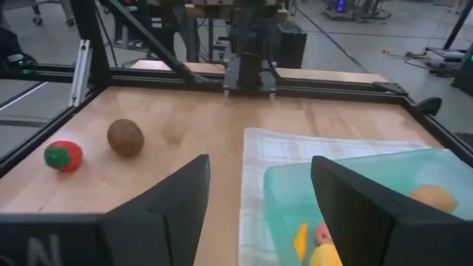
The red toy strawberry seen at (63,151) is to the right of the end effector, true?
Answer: Nope
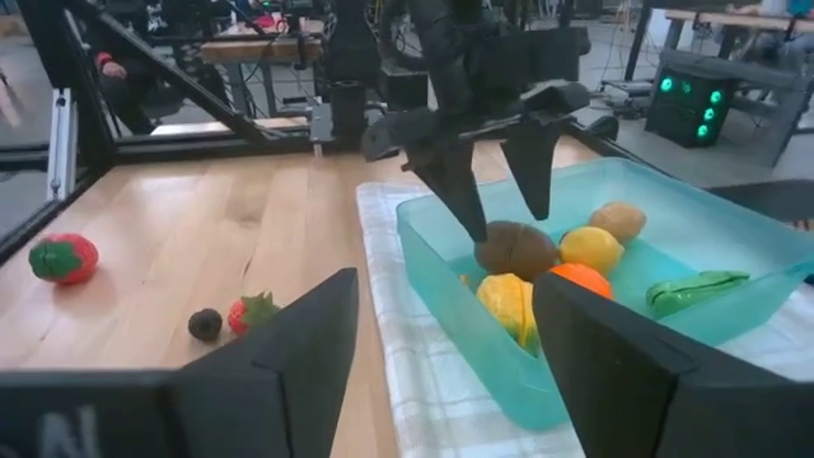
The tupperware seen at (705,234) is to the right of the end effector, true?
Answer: Yep
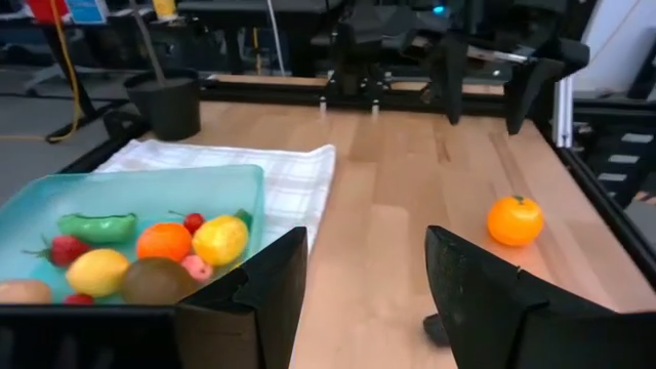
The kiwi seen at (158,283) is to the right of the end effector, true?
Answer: Nope
